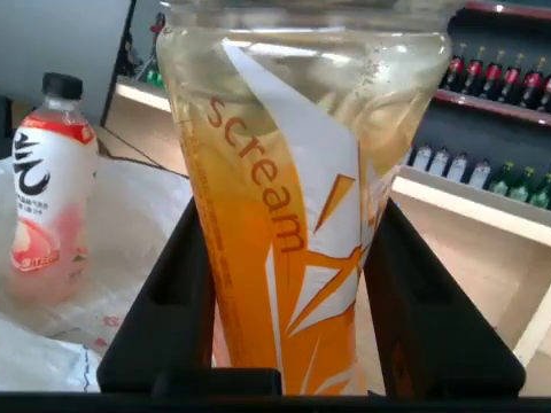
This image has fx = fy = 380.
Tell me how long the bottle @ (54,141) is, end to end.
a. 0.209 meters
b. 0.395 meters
a.
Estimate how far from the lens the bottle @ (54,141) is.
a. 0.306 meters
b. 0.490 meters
a.
